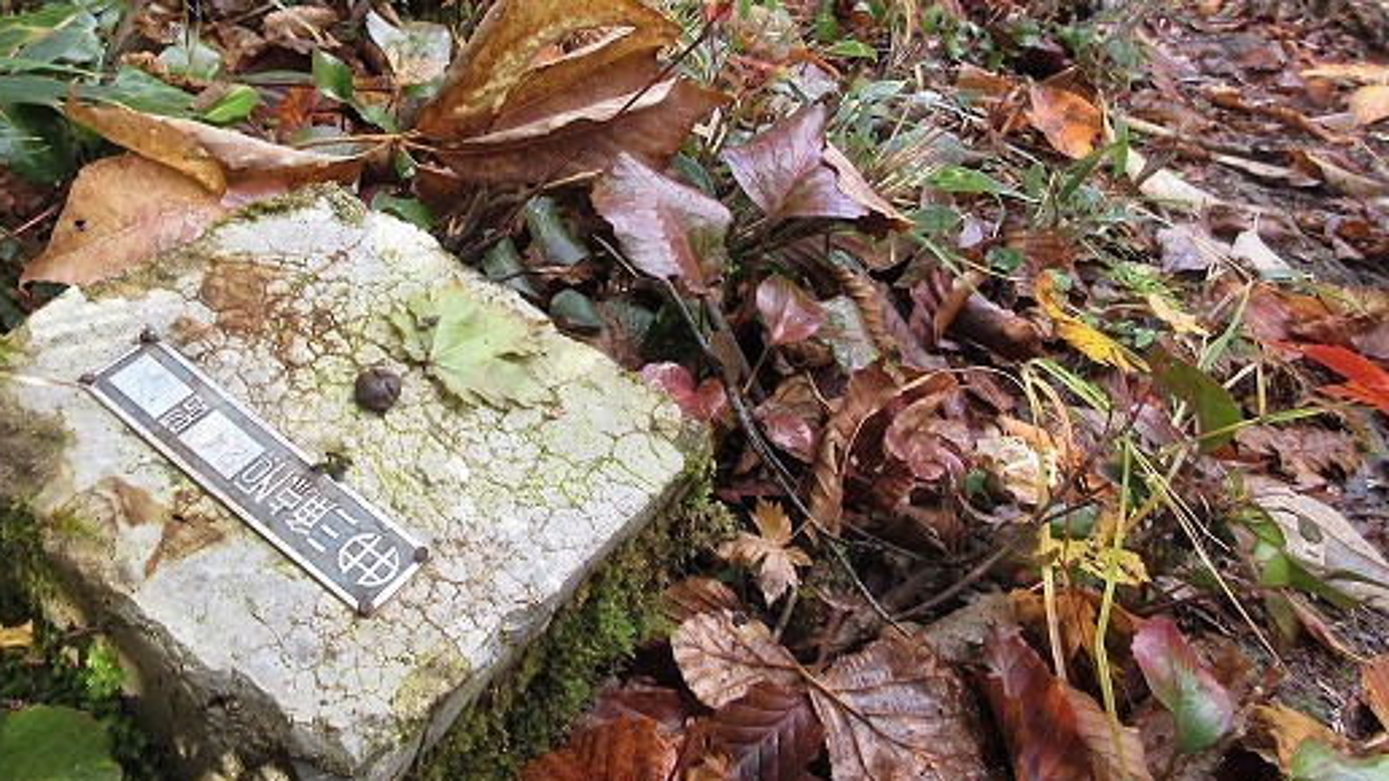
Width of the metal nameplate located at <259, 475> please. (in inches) 0.9 inches wide.
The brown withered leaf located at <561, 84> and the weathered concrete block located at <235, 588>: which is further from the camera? The more distant is the brown withered leaf.
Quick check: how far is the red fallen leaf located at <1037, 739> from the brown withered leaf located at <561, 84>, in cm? I'd say 25.5 centimeters.
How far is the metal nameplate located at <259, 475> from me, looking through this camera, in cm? Around 36.0 centimeters.
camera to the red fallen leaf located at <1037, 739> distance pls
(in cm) I'd say 39.4 centimeters.
